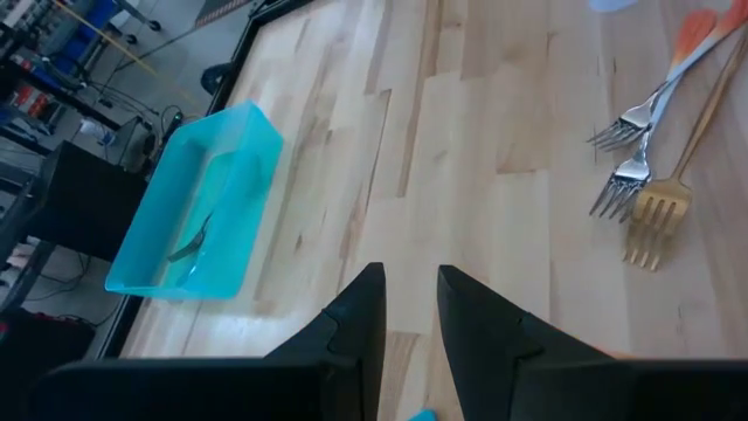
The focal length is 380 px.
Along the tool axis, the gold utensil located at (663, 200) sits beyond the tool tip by thirteen centimetres.
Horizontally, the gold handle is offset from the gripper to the right.
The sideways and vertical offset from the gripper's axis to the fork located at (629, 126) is eighteen centimetres right and two centimetres up.
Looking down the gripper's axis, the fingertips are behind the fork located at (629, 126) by twenty centimetres.
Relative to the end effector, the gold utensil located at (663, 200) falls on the right.
